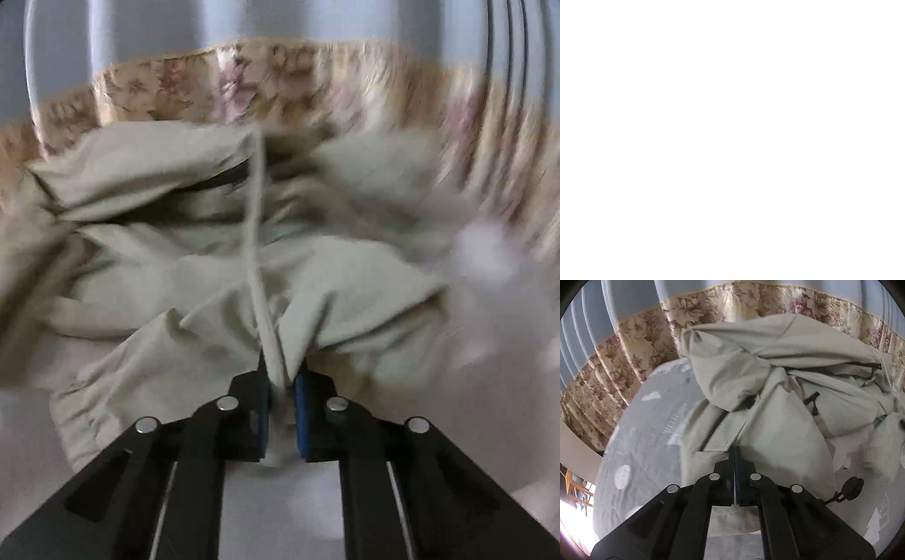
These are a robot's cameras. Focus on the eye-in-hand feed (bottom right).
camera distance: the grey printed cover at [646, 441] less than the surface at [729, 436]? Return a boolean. false
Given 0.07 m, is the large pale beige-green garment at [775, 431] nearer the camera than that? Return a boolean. false
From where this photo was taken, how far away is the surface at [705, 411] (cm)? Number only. 17.1
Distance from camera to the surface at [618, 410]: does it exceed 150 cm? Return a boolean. false
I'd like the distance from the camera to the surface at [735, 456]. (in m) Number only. 0.106
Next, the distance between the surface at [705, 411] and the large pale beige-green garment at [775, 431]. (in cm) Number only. 9.1
